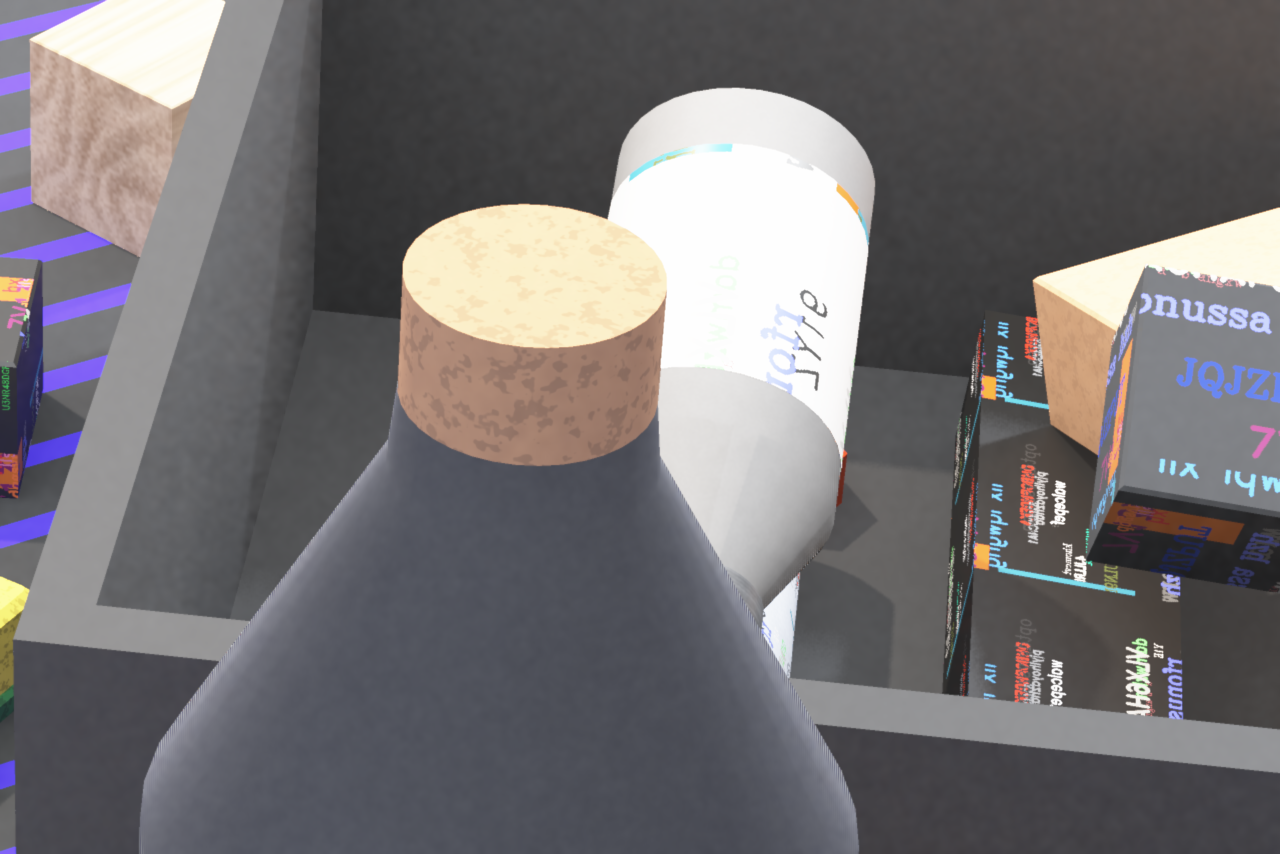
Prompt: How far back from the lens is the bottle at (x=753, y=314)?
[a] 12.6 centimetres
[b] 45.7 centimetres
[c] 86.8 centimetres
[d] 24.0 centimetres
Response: c

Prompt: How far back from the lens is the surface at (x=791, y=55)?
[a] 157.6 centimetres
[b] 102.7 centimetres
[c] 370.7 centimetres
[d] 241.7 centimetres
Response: b

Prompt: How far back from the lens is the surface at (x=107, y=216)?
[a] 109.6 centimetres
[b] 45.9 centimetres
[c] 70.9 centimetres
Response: a

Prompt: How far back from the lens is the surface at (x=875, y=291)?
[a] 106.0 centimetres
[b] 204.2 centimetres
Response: a

